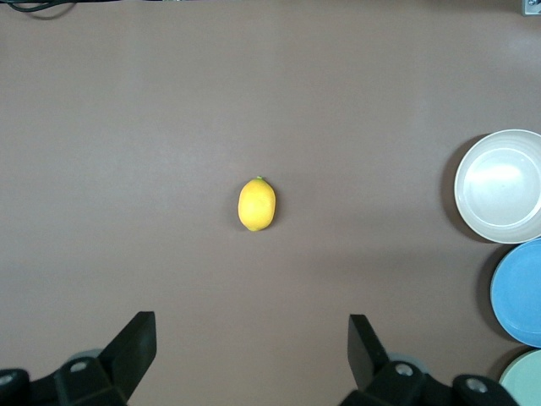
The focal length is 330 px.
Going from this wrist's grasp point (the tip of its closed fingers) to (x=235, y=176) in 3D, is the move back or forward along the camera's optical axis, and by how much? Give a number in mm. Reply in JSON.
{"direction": "forward", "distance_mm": 427}

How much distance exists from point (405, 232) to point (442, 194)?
0.309ft

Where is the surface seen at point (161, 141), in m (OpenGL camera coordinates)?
(-0.202, 0.117, -0.590)

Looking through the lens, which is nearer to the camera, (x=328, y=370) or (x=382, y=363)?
(x=382, y=363)

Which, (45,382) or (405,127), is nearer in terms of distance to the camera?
(45,382)

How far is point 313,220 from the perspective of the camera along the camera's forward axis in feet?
1.95

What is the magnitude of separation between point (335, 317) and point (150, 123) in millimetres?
487

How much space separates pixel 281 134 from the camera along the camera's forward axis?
1.926 ft

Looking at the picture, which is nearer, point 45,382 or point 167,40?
point 45,382

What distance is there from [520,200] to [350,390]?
1.513 ft

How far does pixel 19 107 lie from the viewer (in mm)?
589

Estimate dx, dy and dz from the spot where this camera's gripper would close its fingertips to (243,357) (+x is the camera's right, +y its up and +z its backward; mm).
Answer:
(-44, -217, -441)

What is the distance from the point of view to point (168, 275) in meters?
0.60

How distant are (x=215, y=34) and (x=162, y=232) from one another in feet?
1.21

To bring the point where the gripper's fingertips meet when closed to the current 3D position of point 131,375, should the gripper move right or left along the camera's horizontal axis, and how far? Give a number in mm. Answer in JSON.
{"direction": "left", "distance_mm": 45}

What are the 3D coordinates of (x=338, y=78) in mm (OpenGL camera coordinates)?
(116, 228, -581)

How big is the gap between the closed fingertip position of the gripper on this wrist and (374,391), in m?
0.08

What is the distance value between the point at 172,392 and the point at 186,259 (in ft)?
0.83

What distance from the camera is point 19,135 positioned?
1.940 ft

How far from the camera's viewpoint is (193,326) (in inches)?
23.79

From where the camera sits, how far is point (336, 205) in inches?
23.27

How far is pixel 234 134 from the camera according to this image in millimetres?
588

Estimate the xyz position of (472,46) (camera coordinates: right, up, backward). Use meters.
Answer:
(0.354, 0.284, -0.575)

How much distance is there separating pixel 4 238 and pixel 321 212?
58.5 cm

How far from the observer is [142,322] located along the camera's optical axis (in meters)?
0.14
